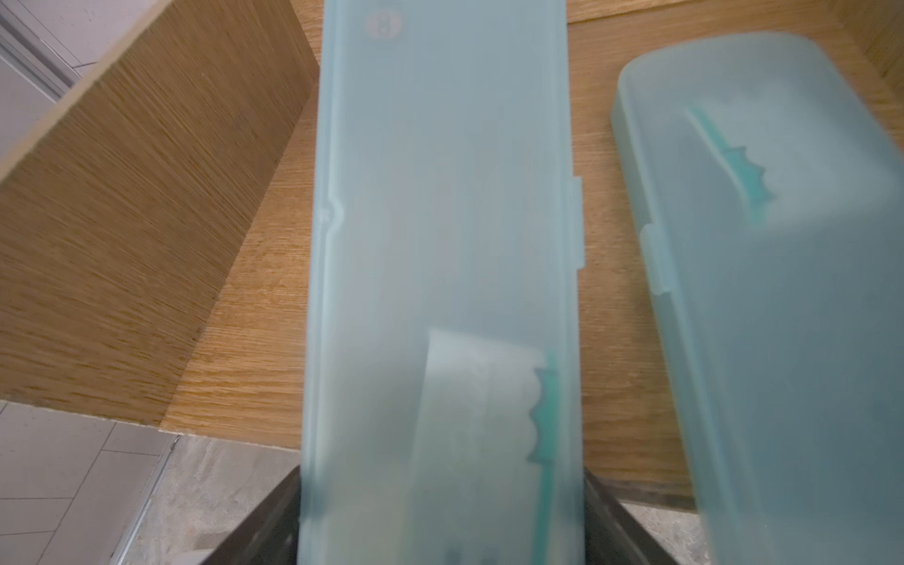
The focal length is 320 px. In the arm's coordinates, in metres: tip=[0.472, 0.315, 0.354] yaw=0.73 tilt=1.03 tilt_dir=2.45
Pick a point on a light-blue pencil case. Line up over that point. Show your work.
Light-blue pencil case: at (439, 244)
Where the gripper would land: (443, 474)
Error right in the image ≈ 0.006 m
Error up in the image ≈ 0.051 m
Image right, in the arm's axes = (cos(yaw), sin(yaw)) = (cos(0.73), sin(0.73)) = (0.745, 0.667)
Image up, in the arm's axes = (-sin(yaw), cos(yaw)) = (-0.667, 0.745)
Move = error right * image right + error up * image up = 0.006 * (0.745, 0.667) + 0.051 * (-0.667, 0.745) = (-0.030, 0.042) m
Goal = tip + move = (0.472, 0.315) + (-0.030, 0.042) = (0.442, 0.357) m
Length of the move = sqrt((-0.030)^2 + 0.042^2) = 0.052 m
Lined up already (within 0.02 m)? 0.052 >= 0.02, so no
